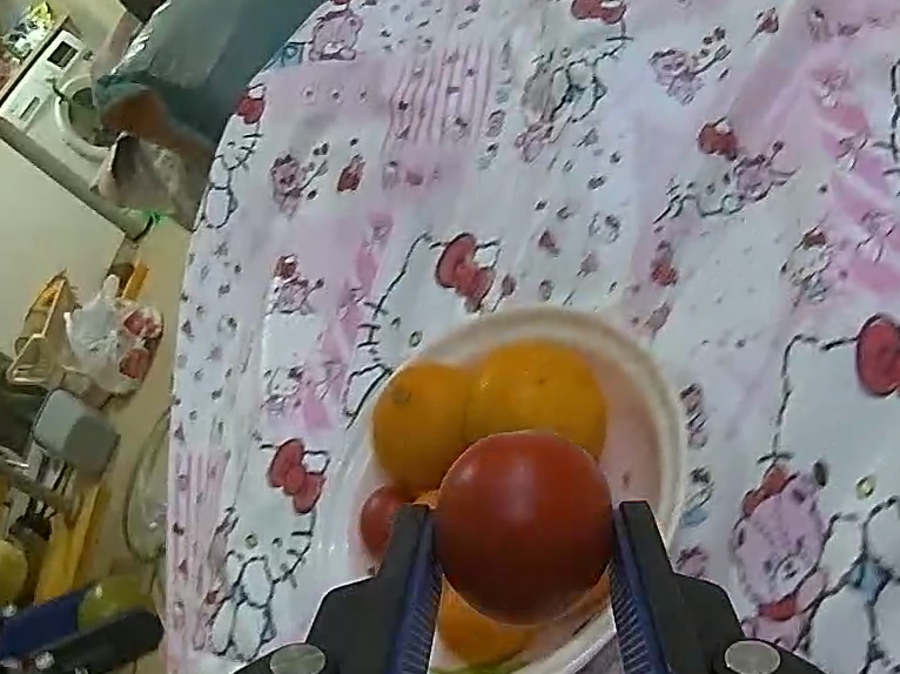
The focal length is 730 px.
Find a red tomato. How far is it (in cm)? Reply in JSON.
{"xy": [524, 506], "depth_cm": 11.1}
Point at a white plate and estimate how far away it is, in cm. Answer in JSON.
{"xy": [642, 459], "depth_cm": 30.3}
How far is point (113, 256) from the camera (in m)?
2.46
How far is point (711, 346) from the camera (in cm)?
31.0
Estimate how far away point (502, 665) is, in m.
0.28
